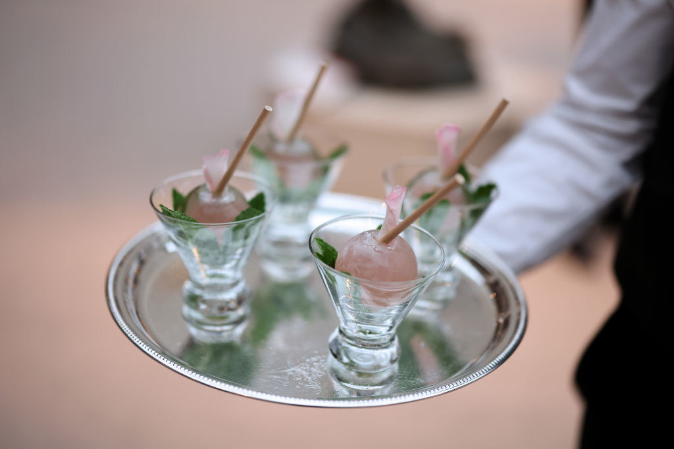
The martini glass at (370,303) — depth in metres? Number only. 0.730
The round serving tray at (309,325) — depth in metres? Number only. 0.835
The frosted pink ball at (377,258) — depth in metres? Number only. 0.718
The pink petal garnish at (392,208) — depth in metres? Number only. 0.714
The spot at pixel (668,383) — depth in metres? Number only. 0.881
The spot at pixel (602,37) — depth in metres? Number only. 0.940
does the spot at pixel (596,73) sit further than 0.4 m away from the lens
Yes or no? yes
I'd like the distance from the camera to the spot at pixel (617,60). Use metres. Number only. 0.925
